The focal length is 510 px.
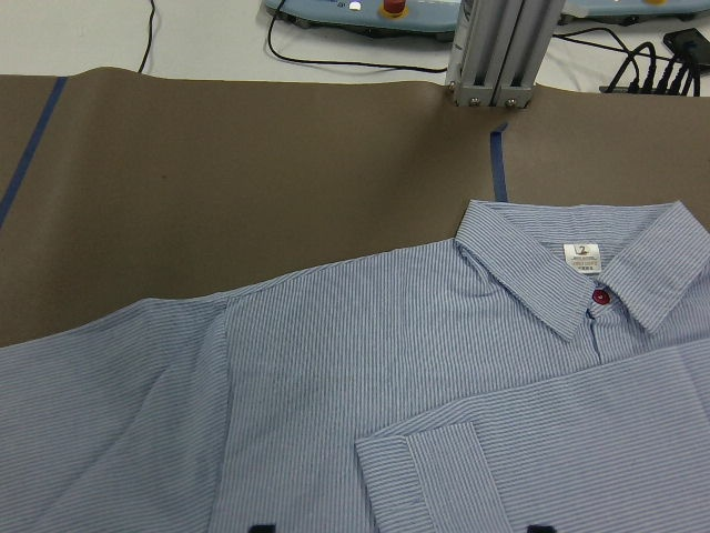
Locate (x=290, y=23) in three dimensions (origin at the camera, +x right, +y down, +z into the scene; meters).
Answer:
(-0.088, -0.321, 0.683)

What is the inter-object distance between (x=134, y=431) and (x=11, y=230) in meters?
0.20

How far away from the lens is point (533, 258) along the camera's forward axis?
379 mm

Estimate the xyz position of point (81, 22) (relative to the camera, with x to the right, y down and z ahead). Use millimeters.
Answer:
(-365, -322, 680)

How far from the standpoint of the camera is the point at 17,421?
32.1 cm

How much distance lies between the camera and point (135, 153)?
1.423 feet

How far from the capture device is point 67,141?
438 mm

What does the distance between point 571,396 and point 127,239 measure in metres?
0.34

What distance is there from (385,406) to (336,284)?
94 mm

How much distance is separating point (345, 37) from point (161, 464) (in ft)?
1.85

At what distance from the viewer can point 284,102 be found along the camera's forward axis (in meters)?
0.47

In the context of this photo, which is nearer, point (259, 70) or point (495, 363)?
point (495, 363)

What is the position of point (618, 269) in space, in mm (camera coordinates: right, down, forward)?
(192, 3, 376)

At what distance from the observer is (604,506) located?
30.0 cm

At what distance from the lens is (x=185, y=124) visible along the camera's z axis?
451 millimetres

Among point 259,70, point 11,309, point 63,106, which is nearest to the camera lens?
point 11,309

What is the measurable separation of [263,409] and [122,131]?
27.9cm

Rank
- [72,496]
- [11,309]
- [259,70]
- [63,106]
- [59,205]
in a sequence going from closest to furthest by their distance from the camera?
[72,496], [11,309], [59,205], [63,106], [259,70]

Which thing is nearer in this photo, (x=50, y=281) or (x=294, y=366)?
(x=294, y=366)

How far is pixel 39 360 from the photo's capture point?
0.34m

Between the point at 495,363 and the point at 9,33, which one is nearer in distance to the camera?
the point at 495,363

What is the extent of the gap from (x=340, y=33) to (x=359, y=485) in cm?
57.1

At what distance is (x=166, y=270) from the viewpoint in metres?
0.38
